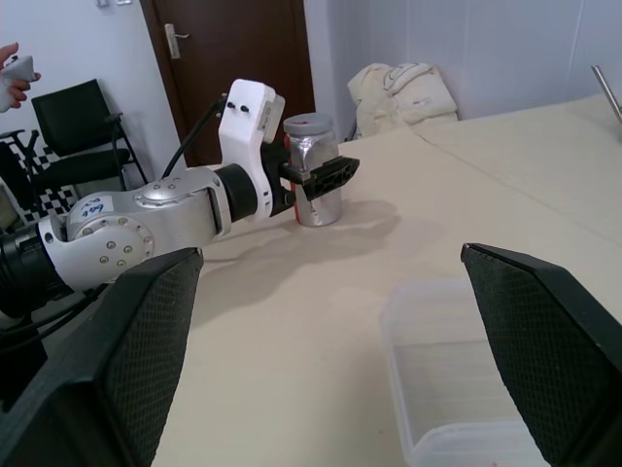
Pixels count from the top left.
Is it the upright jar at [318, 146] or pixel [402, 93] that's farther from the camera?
My answer is pixel [402, 93].
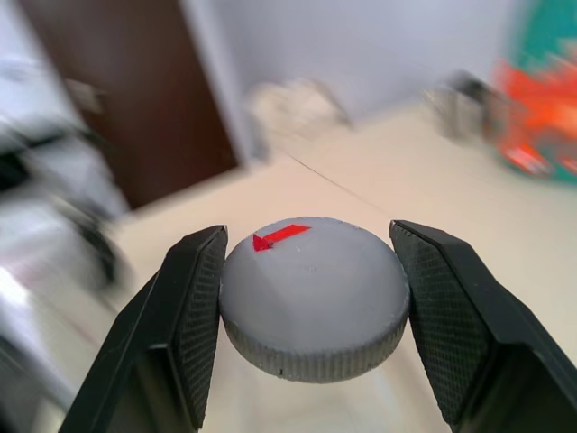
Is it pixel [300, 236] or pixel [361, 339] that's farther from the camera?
My answer is pixel [300, 236].
